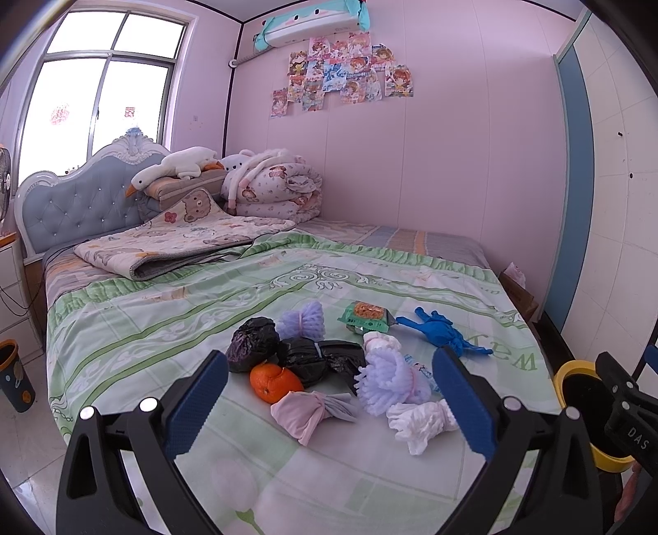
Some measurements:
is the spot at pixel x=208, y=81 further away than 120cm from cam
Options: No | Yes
Yes

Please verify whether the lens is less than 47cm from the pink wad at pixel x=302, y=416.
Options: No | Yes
Yes

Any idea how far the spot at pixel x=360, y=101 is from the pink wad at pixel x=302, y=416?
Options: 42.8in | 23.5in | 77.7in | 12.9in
77.7in

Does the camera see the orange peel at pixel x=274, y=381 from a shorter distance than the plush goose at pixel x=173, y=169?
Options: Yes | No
Yes

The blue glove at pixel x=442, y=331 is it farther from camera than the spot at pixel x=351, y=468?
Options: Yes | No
Yes

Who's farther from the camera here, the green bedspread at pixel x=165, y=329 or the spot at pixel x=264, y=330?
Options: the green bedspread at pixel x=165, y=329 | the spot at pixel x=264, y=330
the green bedspread at pixel x=165, y=329

